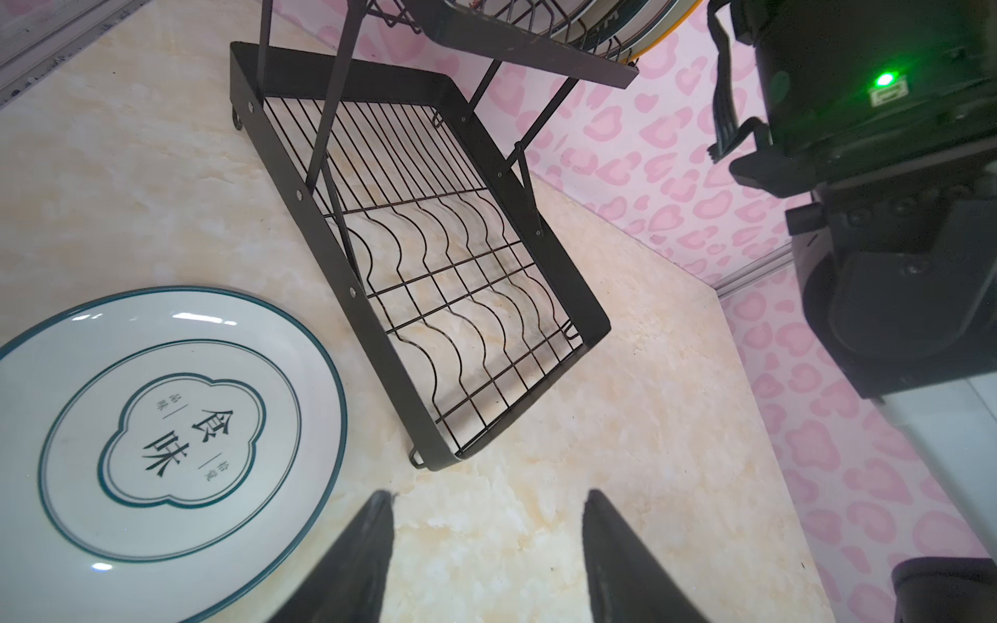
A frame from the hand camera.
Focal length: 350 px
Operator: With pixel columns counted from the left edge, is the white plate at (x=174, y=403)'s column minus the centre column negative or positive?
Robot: negative
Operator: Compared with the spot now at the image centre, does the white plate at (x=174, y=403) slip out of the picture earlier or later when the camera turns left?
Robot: later
